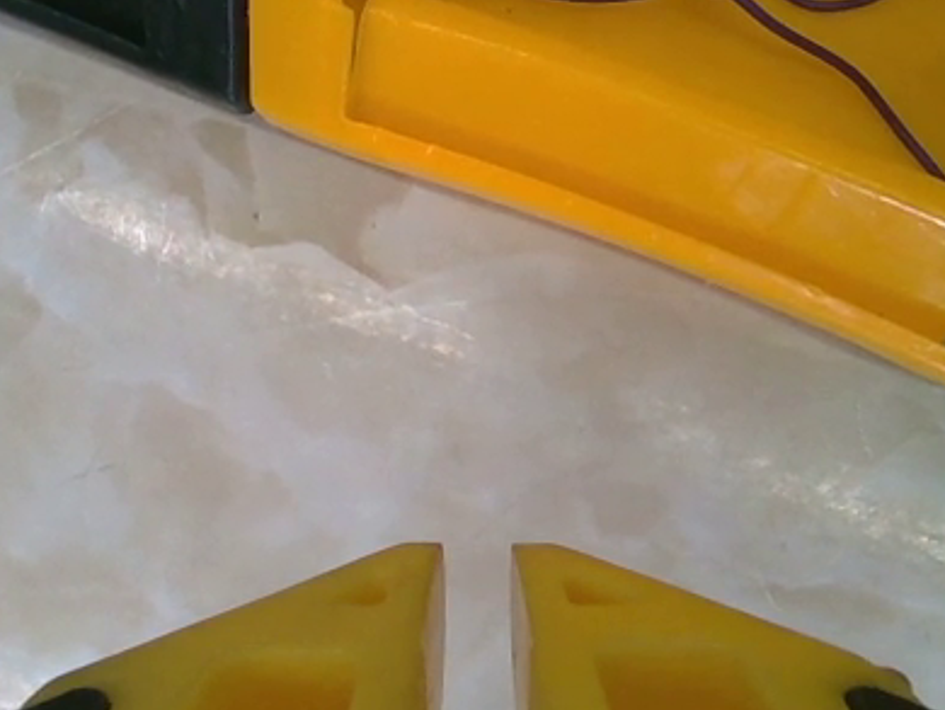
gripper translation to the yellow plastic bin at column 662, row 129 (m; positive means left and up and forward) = (-0.02, 0.03, 0.05)
